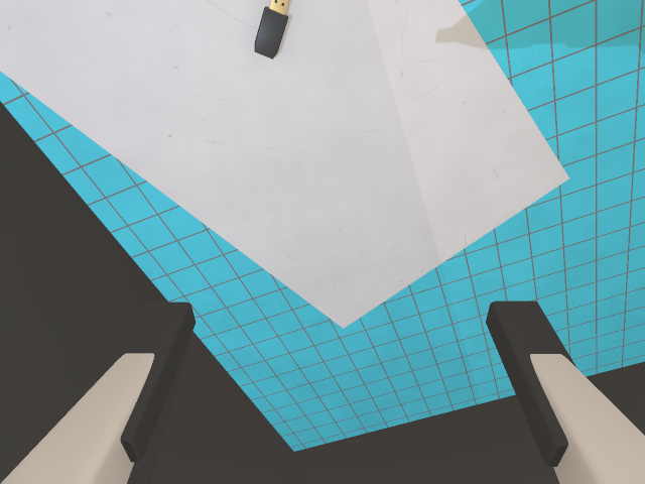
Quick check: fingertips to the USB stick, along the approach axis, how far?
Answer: Roughly 0.277 metres.
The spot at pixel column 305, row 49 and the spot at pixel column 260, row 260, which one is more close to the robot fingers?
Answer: The spot at pixel column 305, row 49.
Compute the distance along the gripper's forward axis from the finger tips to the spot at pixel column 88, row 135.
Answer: Roughly 0.275 metres.
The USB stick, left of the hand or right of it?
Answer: Left.
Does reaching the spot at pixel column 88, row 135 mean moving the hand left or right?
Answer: Left.
